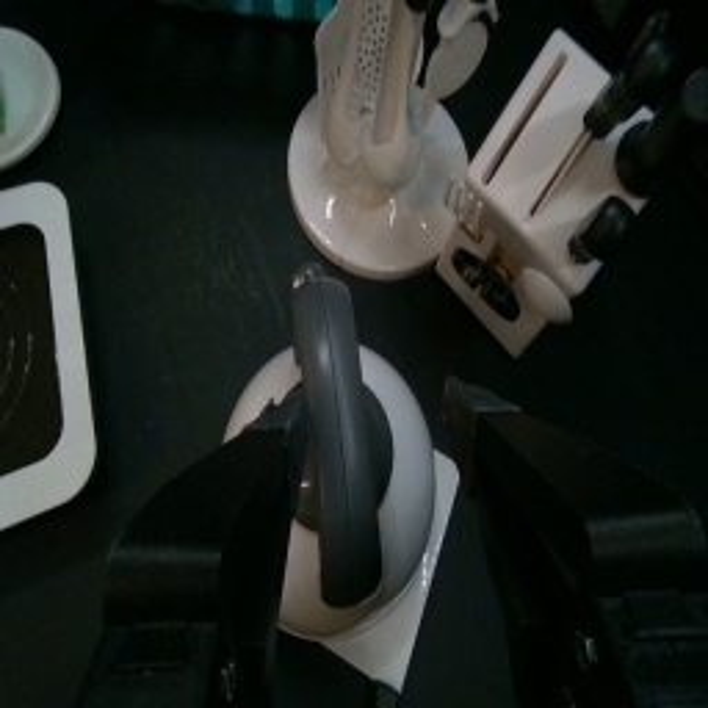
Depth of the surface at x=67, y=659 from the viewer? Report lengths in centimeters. The surface at x=67, y=659 lies at roughly 21.3cm from the camera.
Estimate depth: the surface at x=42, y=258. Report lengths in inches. The camera is separated from the surface at x=42, y=258 by 10.3in.
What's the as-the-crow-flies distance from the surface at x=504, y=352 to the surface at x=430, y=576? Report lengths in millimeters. The 3D distance between the surface at x=504, y=352 and the surface at x=430, y=576 comes to 119mm.
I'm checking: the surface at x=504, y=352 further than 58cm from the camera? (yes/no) no
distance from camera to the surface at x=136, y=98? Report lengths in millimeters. The surface at x=136, y=98 lies at roughly 323mm from the camera.
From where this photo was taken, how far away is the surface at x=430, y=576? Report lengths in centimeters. The surface at x=430, y=576 is at a depth of 23.9cm.
